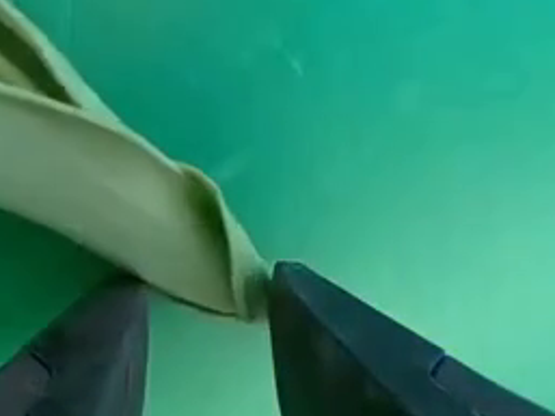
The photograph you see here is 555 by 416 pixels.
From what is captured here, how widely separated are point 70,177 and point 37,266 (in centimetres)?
1.9

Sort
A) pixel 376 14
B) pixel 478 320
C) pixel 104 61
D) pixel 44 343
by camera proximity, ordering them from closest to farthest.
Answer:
pixel 44 343, pixel 104 61, pixel 376 14, pixel 478 320

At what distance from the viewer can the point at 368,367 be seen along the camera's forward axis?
0.077 metres

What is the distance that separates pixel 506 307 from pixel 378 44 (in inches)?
2.52

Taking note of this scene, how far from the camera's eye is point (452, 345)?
0.154 metres

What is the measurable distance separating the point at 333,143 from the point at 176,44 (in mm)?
35

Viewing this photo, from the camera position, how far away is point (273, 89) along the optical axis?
121 mm

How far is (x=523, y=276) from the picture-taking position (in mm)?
161

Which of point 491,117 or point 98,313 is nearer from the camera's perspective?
point 98,313

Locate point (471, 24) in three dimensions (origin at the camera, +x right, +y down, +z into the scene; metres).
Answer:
(0.036, -0.035, 0.142)

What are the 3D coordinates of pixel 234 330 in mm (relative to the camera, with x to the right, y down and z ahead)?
(-8, 22, 125)

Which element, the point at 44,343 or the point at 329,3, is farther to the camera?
the point at 329,3

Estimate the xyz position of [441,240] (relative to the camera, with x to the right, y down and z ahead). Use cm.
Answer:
(3.1, 0.6, 14.7)

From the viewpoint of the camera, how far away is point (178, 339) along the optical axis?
0.393ft

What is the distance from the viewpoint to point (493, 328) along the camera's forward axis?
0.522ft

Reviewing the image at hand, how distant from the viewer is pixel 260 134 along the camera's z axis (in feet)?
0.399

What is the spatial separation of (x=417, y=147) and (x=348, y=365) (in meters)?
0.068

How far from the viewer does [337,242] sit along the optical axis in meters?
0.134

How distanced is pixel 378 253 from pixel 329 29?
43 millimetres

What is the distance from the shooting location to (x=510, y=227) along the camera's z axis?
0.156 meters

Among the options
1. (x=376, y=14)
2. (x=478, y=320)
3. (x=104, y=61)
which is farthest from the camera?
(x=478, y=320)

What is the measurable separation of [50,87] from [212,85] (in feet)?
0.096

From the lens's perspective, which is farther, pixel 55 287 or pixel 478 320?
pixel 478 320
